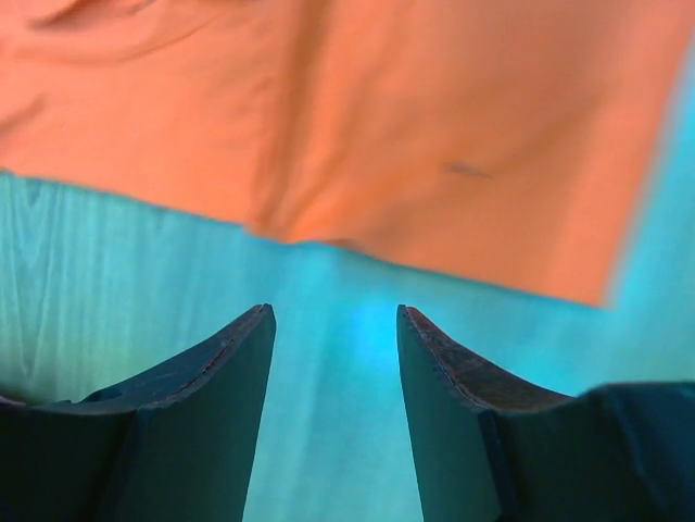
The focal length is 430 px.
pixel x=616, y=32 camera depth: 18.9 centimeters
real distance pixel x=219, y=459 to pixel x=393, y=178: 16.6 centimeters
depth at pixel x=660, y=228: 20.0 centimeters
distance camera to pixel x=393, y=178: 22.3 centimeters
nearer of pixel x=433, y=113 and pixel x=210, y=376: pixel x=210, y=376
